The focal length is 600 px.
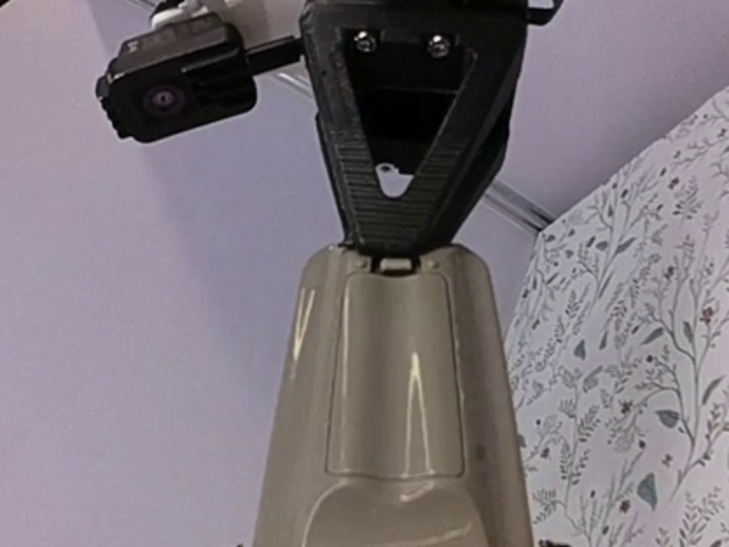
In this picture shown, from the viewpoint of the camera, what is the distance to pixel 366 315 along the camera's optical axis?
0.126 meters

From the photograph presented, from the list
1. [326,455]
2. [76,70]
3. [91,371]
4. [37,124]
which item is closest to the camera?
[326,455]

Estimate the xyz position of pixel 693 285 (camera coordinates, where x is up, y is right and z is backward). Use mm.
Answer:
(-11, 286, -466)

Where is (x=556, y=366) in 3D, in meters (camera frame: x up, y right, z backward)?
(-0.103, 0.212, -0.631)

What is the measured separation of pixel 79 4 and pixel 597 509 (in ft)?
3.229

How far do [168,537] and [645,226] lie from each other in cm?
62.6

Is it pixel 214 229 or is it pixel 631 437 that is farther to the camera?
pixel 214 229

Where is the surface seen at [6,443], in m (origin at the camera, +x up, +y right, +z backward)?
(-0.189, -0.404, -0.572)

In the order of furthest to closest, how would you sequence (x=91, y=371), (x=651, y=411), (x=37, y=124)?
1. (x=37, y=124)
2. (x=91, y=371)
3. (x=651, y=411)

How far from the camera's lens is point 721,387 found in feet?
1.223

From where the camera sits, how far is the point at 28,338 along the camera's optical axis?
0.625 meters

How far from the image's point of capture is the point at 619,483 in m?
0.424

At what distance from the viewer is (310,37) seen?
0.529 feet

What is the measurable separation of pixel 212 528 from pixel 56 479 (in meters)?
0.184

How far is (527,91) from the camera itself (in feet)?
2.516

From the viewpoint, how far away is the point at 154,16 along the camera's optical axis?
192 millimetres

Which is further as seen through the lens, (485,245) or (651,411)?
(485,245)

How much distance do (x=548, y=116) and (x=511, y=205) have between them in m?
0.184

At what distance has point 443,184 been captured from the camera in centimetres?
14.7

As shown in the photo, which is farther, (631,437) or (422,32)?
(631,437)

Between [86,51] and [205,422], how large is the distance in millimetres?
575

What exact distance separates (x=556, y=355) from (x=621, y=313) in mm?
106

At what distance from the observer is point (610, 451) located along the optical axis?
45.9 cm
